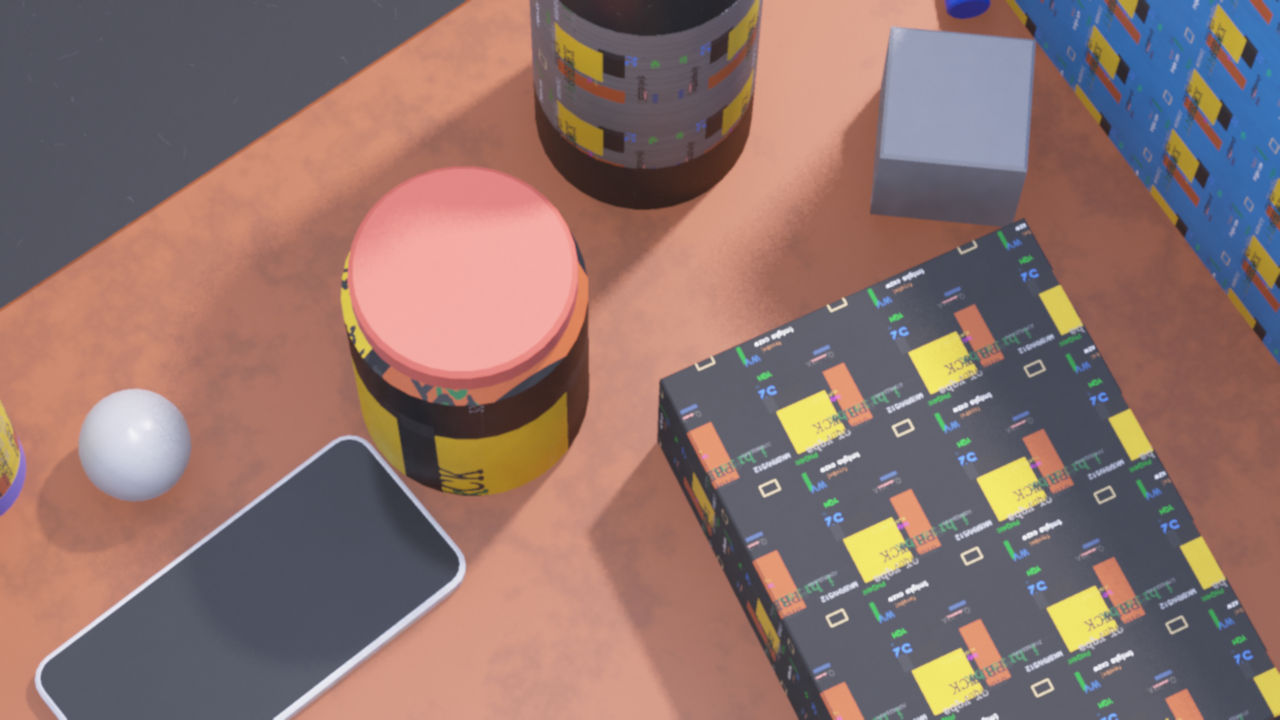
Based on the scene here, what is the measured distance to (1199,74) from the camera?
1277mm

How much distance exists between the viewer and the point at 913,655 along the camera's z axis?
1.24 metres

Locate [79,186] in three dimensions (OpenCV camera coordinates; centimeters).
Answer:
(-33.4, -10.4, 205.7)

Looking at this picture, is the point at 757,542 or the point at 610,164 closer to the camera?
the point at 757,542

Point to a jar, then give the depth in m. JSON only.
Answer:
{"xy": [468, 330], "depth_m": 1.225}

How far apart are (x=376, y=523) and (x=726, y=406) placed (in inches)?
5.82

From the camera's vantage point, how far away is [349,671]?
4.285 ft

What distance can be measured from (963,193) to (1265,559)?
18.4 centimetres

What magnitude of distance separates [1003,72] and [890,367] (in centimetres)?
13.7

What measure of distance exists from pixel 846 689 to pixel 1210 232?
250 mm

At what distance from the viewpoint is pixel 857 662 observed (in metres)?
1.24

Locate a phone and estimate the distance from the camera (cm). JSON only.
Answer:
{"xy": [265, 602], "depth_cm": 131.0}

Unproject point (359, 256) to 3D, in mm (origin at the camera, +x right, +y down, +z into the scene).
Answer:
(-100, -37, 1235)

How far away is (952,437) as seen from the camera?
1.27m

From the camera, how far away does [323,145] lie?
1.39 metres

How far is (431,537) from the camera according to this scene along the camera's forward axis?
4.331ft

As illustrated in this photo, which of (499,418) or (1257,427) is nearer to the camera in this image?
(499,418)

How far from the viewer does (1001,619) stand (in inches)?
49.10
